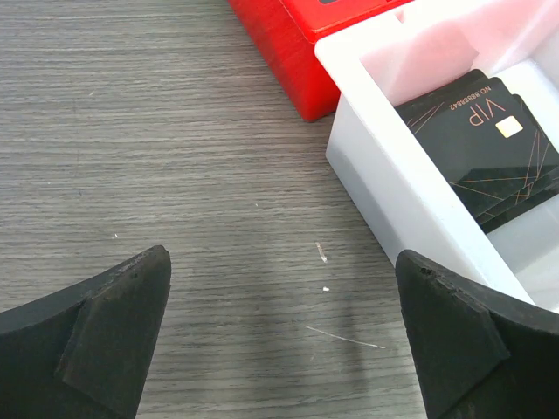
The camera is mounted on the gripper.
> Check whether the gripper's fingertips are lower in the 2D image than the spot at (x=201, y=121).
yes
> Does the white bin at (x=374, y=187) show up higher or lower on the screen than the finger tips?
higher
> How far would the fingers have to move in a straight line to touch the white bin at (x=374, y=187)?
0.049 meters
